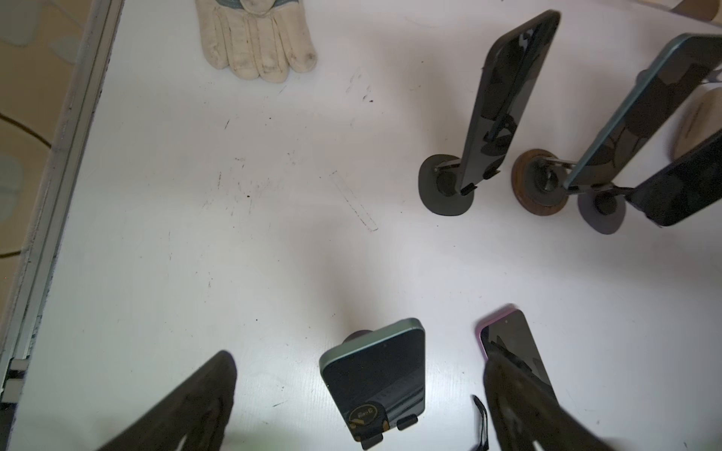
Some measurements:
Input: Which side of the green-edged phone near (374, 378) would I tap, right or left as seen in the image, to move it farther from the pink-edged phone near (512, 339)?
Output: Right.
Input: If the pink-edged phone near (512, 339) and the green-edged phone near (374, 378) swapped places, would the pink-edged phone near (512, 339) end up farther from the camera than it is now?
Output: No.
Input: If the arm adds an item to the right end of the row formed by the pink-edged phone near (512, 339) and the green-edged phone near (374, 378), which one does it go next to, the pink-edged phone near (512, 339) or the green-edged phone near (374, 378)?
Output: The pink-edged phone.
Input: Suppose a cable pulls the green-edged phone near (374, 378) and the pink-edged phone near (512, 339) toward the lens at the same speed. Does the pink-edged phone near (512, 339) arrive first?
Output: No.
